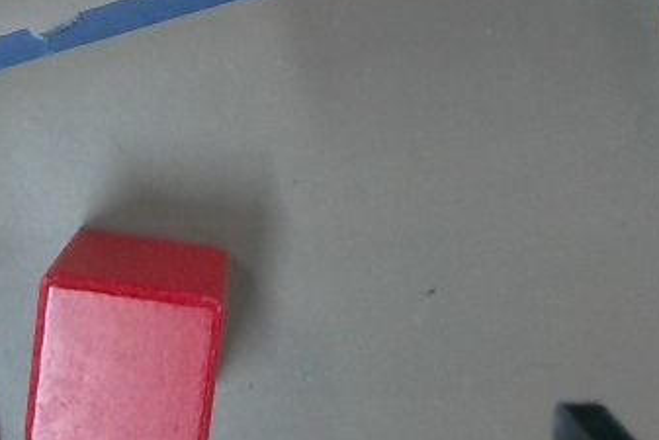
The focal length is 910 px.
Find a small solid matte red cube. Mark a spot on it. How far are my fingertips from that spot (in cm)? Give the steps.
Where the fingertips would meet: pixel (270, 427), depth ≈ 16.0 cm
Small solid matte red cube: pixel (131, 306), depth ≈ 23.9 cm
Ahead = object depth - fingertip depth = 23.9 - 16.0 = 7.9 cm
Right of the fingertips ≈ -3.1 cm
Down from the fingertips ≈ -0.3 cm
Total distance = √(ahead² + right² + down²) = √(7.9² + (-3.1)² + (-0.3)²) = 8.5 cm
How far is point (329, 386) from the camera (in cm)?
28.9
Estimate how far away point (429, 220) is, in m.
0.281
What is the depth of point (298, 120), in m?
0.279
